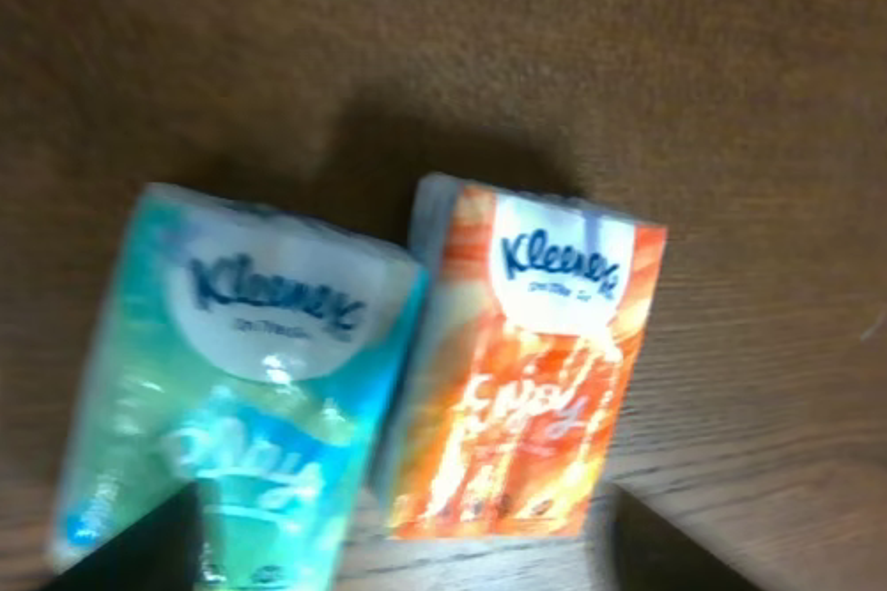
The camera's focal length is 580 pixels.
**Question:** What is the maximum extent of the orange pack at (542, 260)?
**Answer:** Roughly 7.0 centimeters.

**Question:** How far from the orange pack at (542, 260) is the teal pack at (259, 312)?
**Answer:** Roughly 5.3 centimeters.

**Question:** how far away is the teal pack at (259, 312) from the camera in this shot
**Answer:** Roughly 9.1 centimeters.

